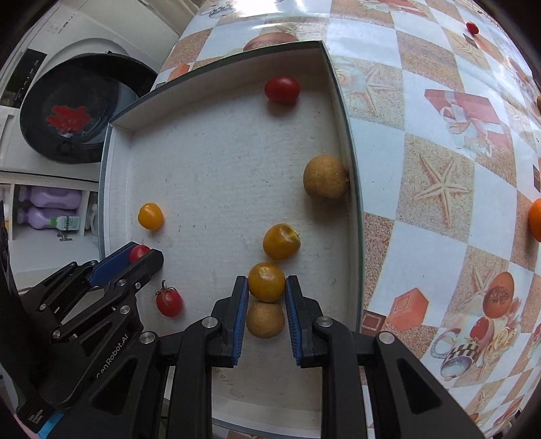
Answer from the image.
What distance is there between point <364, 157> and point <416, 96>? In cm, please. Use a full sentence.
As the crow flies, point <364, 157> to point <416, 96> is 7.6 cm.
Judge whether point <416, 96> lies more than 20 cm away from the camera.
no
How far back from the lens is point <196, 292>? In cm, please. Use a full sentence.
From where the picture was taken, point <196, 292> is about 15.1 cm away.
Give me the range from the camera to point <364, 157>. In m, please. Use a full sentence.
Point <364, 157> appears at a camera distance of 0.118 m.
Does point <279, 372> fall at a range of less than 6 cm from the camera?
no
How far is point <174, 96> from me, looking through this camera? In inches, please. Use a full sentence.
Point <174, 96> lies at roughly 5.5 in from the camera.
